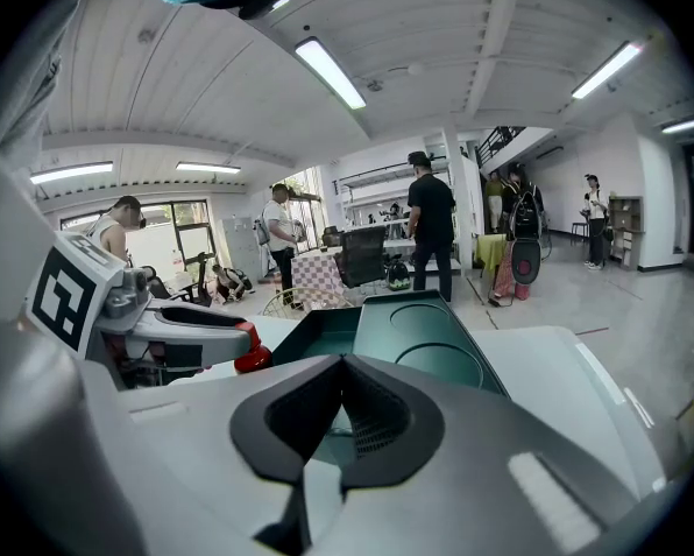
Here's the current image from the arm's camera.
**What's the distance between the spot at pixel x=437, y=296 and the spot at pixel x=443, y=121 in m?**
3.78 m

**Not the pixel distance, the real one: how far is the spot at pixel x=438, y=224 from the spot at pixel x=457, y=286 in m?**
1.18 m

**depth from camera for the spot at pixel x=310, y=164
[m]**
3.55 m

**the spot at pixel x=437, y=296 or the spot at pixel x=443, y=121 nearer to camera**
the spot at pixel x=437, y=296

